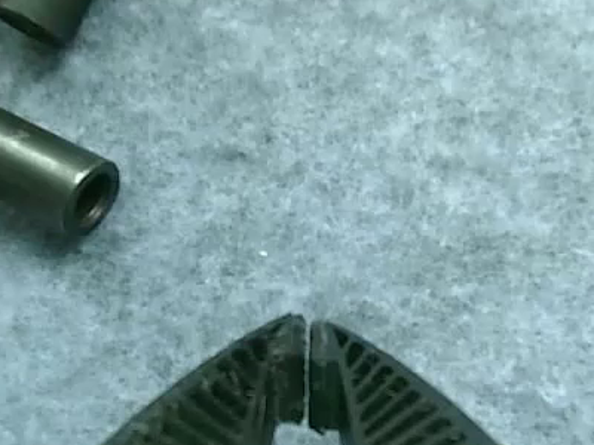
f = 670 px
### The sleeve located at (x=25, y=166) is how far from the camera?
~13.9 cm.

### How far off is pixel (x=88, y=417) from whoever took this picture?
~14.6 cm.

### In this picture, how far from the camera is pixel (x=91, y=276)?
~15.1 cm.

